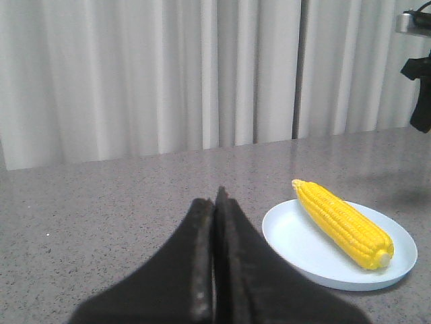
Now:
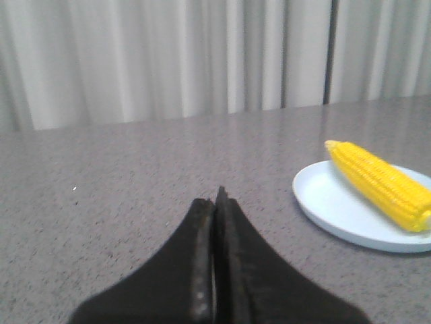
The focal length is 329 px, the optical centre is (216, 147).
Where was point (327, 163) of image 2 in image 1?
[294, 201]
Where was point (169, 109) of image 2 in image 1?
[144, 146]
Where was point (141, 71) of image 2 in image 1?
[116, 111]
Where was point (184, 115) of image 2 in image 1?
[160, 152]
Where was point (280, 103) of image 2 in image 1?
[252, 138]
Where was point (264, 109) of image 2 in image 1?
[237, 144]
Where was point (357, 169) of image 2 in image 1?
[320, 210]
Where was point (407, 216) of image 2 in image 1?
[364, 255]
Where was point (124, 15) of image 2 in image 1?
[100, 59]
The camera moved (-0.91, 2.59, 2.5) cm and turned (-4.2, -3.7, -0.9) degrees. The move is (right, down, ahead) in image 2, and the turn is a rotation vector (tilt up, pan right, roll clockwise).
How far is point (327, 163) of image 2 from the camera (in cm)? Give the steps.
In image 1: (294, 201)
Lens distortion: small
With the camera's turn undone = (294, 201) rotated by (4.2, 3.7, 0.9) degrees = (315, 179)
Disparity in y = 179 − 163 = 16 px
Pixels from centre = 179 − 147 = 32 px
Depth = (focal length × move down − pixels from centre × move ahead) / disparity = (329 × 2.59 − 32 × 2.5) / 16 = (852.11 − 80) / 16 = 772.11 / 16 = 48.3 cm
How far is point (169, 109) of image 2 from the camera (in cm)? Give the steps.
In image 1: (144, 146)
Lens distortion: small
With the camera's turn undone = (144, 146) rotated by (4.2, 3.7, 0.9) degrees = (166, 121)
Disparity in y = 121 − 109 = 12 px
Pixels from centre = 121 − 147 = -26 px
Depth = (focal length × move down − pixels from centre × move ahead) / disparity = (329 × 2.59 − (-26) × 2.5) / 12 = (852.11 − (-65)) / 12 = 917.11 / 12 = 76.4 cm
